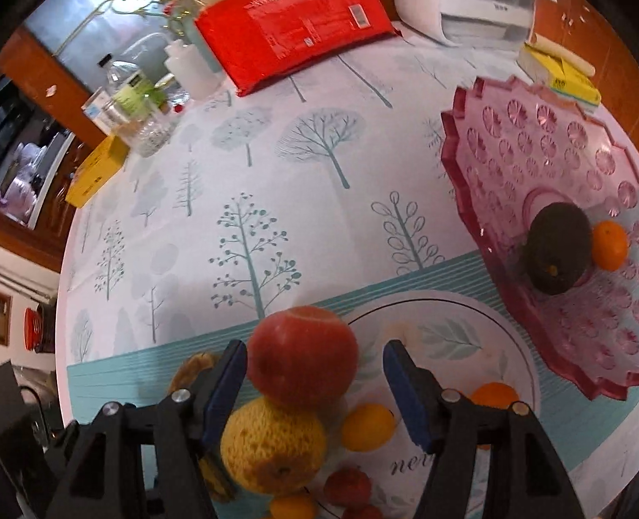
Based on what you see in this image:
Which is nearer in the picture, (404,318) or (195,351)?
(404,318)

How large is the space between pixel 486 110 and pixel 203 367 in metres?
0.31

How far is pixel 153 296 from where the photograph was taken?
9.19 inches

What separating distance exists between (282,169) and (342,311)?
0.496ft

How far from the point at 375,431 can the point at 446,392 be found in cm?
8.4

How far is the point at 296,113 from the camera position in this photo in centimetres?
27.6

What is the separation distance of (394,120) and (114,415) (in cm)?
30.9

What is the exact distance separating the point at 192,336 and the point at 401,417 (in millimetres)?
186

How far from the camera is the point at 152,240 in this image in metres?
0.26

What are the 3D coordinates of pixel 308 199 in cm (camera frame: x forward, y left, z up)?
(22.5, 1.0, 5.3)

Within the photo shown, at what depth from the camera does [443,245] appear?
0.18 metres

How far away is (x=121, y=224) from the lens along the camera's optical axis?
0.30 meters

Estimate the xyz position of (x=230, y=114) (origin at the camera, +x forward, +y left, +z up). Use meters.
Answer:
(0.313, 0.125, 0.211)

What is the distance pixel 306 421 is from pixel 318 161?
21.9 cm

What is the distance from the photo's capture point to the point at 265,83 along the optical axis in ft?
1.06

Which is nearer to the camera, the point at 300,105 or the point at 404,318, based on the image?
the point at 404,318

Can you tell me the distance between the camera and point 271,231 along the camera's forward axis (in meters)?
0.22

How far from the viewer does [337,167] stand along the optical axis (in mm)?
231

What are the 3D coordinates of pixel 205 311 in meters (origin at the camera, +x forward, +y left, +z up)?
(0.211, 0.102, -0.046)

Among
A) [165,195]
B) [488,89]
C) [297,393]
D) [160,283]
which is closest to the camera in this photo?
[297,393]

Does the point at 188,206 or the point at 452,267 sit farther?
the point at 188,206

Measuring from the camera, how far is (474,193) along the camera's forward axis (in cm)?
13.3

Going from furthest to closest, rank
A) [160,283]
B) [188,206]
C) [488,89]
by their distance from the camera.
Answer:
[188,206]
[160,283]
[488,89]
